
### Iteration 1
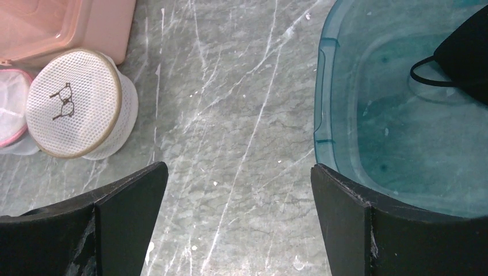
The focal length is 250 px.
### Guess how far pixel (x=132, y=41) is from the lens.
476 millimeters

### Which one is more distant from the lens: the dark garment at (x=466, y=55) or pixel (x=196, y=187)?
Pixel (x=196, y=187)

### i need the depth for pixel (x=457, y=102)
259 millimeters

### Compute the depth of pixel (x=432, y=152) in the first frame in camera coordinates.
260 millimeters

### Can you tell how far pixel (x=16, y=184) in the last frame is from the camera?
543 millimeters


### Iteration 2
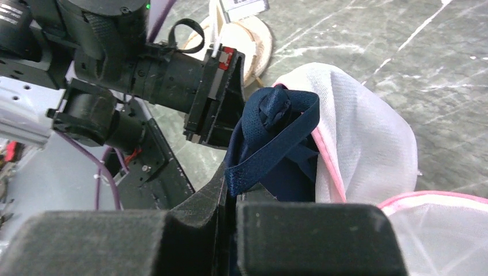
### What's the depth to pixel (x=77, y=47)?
196 millimeters

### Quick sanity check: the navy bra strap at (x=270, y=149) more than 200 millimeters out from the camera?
No

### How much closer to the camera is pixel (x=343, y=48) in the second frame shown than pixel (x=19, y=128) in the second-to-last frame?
78 millimeters

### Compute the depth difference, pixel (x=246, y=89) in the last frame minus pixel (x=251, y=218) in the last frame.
369 millimeters

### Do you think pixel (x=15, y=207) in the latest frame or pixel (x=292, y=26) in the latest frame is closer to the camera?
Pixel (x=292, y=26) in the latest frame

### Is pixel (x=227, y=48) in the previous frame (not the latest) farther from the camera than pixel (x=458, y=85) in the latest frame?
Yes

